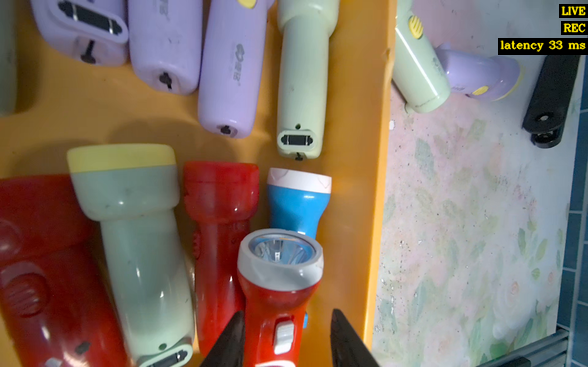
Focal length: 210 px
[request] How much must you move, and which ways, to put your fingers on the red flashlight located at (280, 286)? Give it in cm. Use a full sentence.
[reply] To touch the red flashlight located at (280, 286), the robot must shift its gripper 0.3 cm left, 1.1 cm up and 0.4 cm forward.
